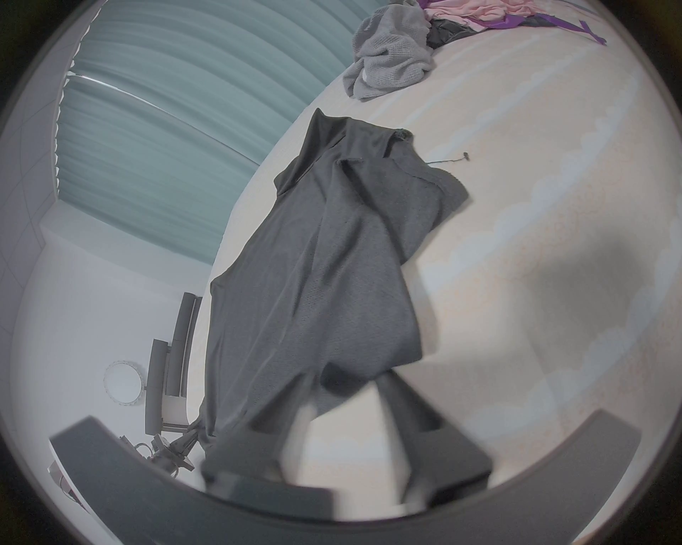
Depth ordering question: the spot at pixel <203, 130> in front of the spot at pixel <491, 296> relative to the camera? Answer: No
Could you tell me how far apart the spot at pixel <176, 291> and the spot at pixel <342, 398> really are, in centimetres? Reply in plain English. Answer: Best guess: 261.9 centimetres.
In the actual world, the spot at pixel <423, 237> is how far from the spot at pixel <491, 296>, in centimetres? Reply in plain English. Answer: Around 4.9 centimetres.
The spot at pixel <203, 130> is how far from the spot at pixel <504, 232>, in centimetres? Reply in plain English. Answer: Somewhere around 178.4 centimetres.
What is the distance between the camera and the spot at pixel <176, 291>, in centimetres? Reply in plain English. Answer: Close to 178.1 centimetres.
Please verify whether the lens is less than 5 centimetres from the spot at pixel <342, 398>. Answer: No
